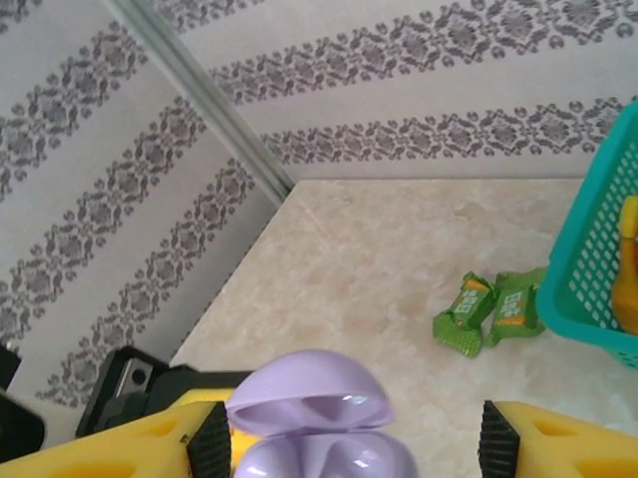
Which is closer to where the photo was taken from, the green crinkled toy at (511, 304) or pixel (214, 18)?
The green crinkled toy at (511, 304)
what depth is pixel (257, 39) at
70.6 cm
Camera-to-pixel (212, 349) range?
75.7 cm
